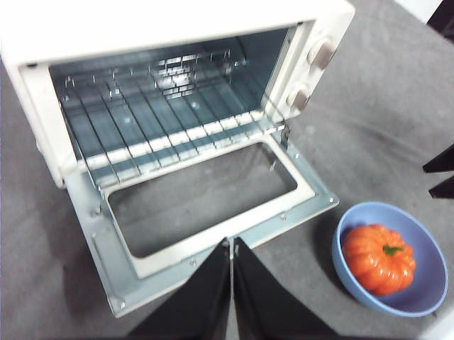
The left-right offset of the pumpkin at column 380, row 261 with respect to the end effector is 16.6cm to the right.
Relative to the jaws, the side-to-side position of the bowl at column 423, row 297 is 21.9cm to the right.
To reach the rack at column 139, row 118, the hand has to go left.
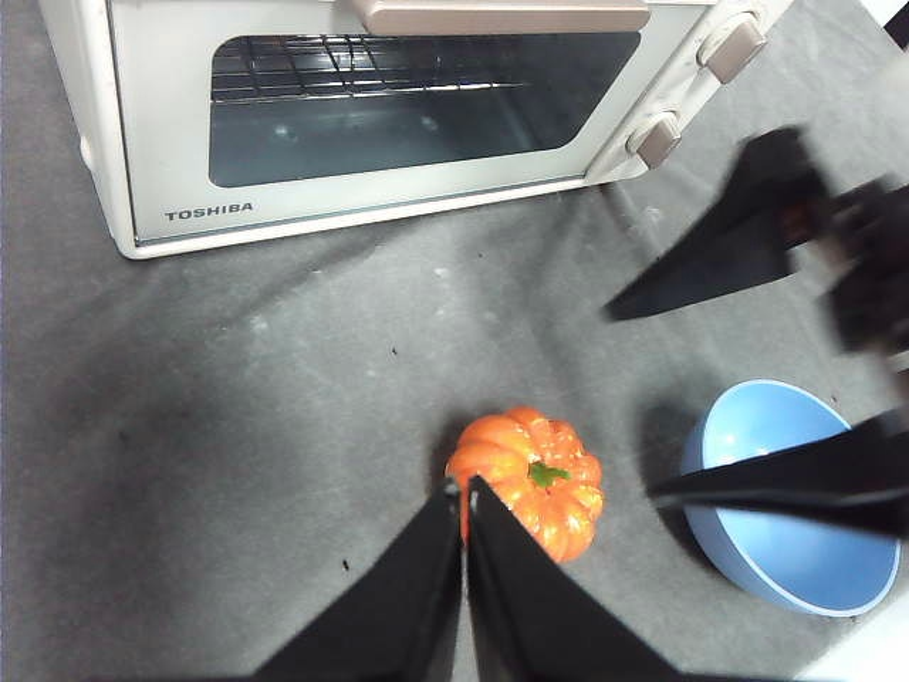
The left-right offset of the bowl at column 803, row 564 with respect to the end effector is 20.4cm to the right.
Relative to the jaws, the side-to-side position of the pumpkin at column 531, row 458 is 3.3cm to the right.
